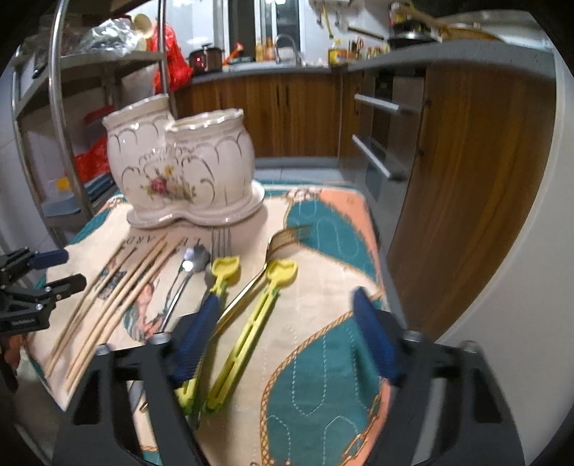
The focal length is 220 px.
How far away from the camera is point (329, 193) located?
0.286m

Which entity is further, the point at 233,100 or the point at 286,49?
the point at 286,49

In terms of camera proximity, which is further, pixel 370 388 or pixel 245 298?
pixel 245 298

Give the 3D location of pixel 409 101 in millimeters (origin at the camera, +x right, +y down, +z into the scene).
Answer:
(340, -377, 462)

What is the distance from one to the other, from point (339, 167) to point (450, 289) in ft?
4.511

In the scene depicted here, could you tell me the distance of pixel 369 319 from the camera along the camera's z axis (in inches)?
3.55

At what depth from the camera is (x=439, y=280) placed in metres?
0.406

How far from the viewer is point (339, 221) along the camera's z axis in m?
0.240

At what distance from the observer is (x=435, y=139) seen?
0.384 meters

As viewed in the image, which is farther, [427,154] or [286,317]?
[427,154]

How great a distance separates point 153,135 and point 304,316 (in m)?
0.215

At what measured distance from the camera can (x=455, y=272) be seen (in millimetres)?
349

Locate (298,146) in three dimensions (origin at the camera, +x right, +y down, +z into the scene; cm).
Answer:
(8.2, -66.2, 152.7)

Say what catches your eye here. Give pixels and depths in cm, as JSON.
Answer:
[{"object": "silver spoon", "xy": [193, 260], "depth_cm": 19.7}, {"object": "white ceramic two-pot utensil holder", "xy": [179, 169], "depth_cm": 18.0}, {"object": "silver fork", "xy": [219, 237], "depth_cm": 22.9}, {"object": "gold fork", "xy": [287, 238], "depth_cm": 21.2}]

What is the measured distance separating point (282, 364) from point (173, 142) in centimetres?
20.4

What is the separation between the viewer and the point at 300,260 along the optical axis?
0.647 feet

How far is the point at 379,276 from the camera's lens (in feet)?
0.612

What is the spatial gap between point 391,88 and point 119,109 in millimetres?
1203
